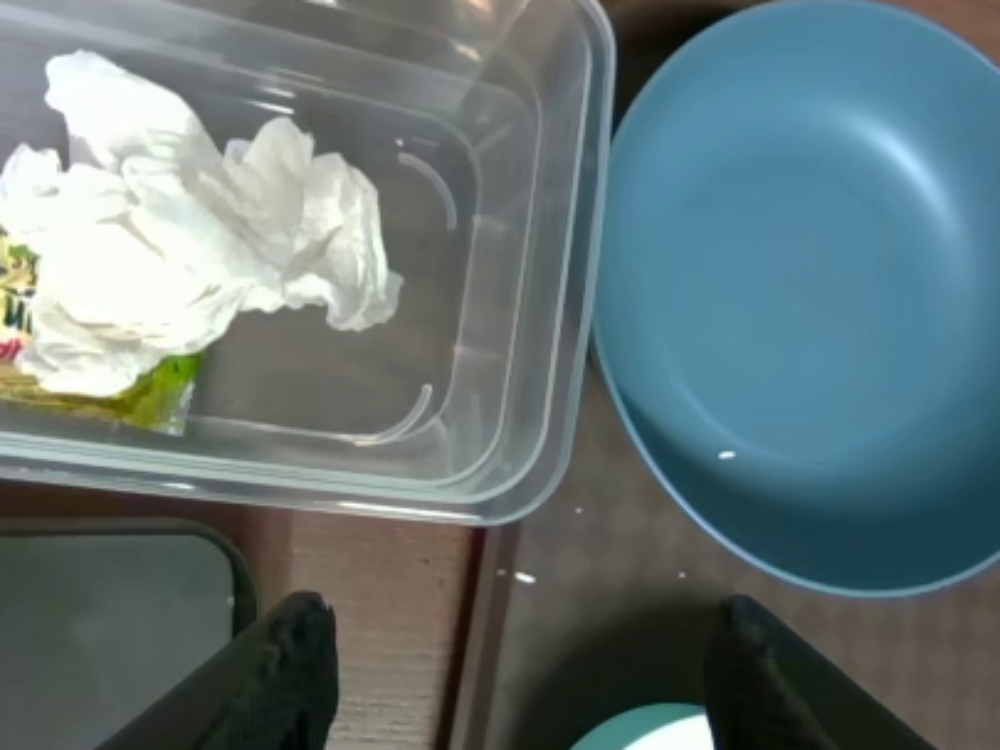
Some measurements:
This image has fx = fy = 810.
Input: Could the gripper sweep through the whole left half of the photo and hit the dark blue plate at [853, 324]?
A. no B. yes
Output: A
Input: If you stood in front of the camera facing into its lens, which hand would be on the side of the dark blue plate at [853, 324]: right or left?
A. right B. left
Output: B
